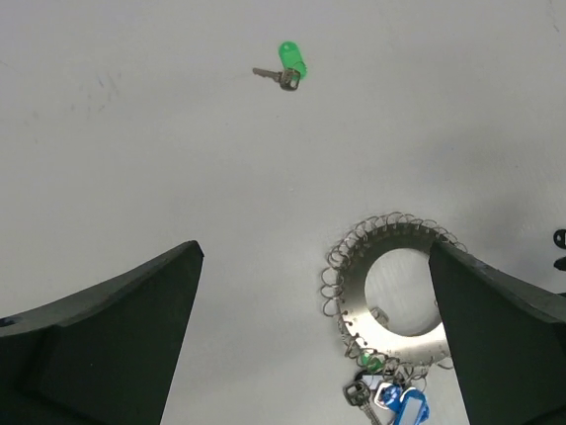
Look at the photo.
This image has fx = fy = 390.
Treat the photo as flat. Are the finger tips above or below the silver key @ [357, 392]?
Above
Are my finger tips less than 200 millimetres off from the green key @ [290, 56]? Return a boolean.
False
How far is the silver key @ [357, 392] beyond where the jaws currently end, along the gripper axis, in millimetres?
~11 millimetres
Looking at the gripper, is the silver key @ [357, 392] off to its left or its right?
Right
